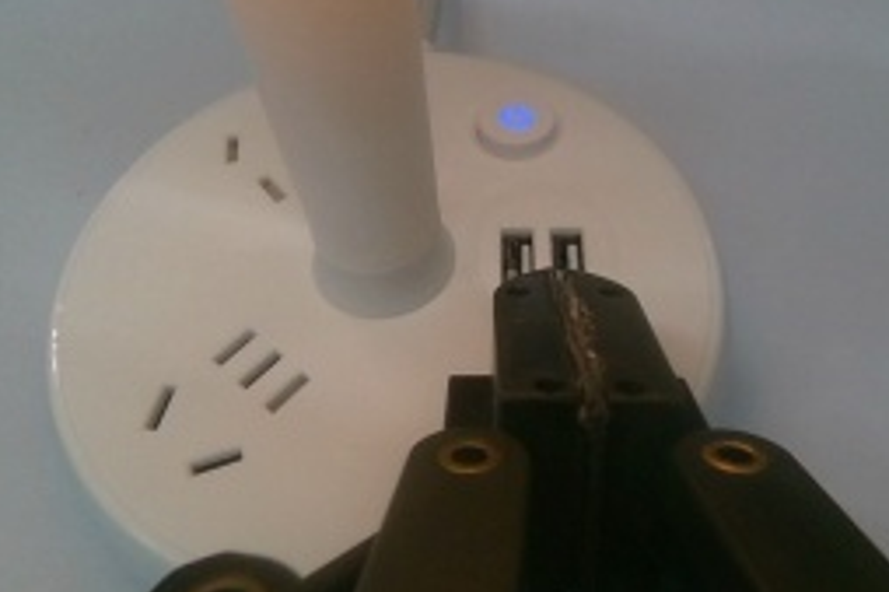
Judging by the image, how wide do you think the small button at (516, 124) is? 1.6 cm
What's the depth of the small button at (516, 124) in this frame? 14.7 cm
